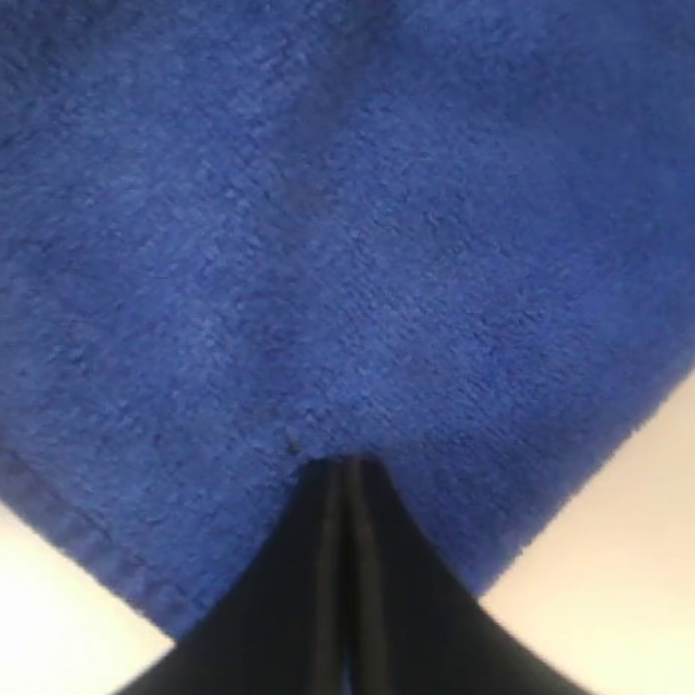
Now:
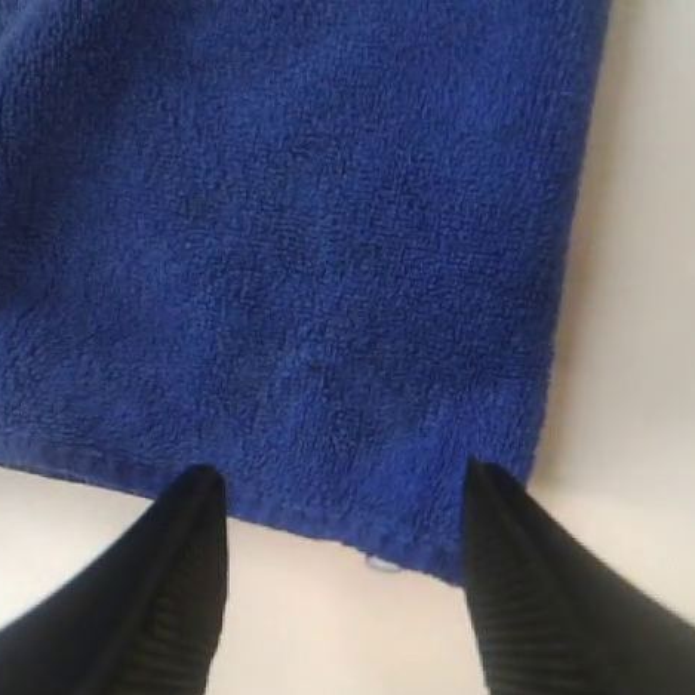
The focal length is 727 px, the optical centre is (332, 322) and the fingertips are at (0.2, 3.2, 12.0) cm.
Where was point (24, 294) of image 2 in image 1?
out of view
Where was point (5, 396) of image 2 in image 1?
out of view
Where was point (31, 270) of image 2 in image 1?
[9, 97]
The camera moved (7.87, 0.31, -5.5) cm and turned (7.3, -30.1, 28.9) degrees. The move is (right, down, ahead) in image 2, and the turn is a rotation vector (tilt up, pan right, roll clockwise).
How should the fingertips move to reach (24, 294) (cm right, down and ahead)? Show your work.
Match in image 1: out of view, so can't triangulate
Depth by eye ≈ 17.9 cm
Right of the camera = (x - centre x) · depth / focal length = (24 - 332) · 17.9 / 727 = -7.6 cm
Down from the camera = (y - centre y) · depth / focal length = (294 - 322) · 17.9 / 727 = -0.7 cm
From the fingertips = (right, down, depth) - fingertips = (-7.6, -0.7, 17.9) - (0.2, 3.2, 12.0) = (-7.8, -3.9, 5.9) cm
Between the fingers? no
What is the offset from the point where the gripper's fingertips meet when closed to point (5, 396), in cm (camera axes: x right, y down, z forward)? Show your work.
Match in image 1: out of view, so can't triangulate
Depth by eye ≈ 17.9 cm
Right of the camera = (x - centre x) · depth / focal length = (5 - 332) · 17.9 / 727 = -8.1 cm
Down from the camera = (y - centre y) · depth / focal length = (396 - 322) · 17.9 / 727 = 1.8 cm
From the fingertips = (right, down, depth) - fingertips = (-8.1, 1.8, 17.9) - (0.2, 3.2, 12.0) = (-8.3, -1.4, 5.9) cm
Between the fingers? no
